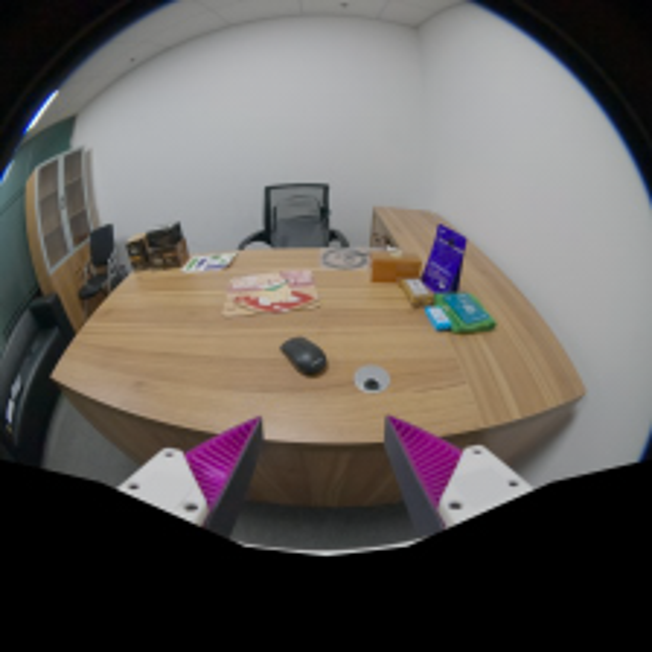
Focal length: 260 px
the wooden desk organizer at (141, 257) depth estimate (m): 0.810
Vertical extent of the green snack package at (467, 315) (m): 0.035
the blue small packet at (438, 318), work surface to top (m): 0.021
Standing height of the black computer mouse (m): 0.031
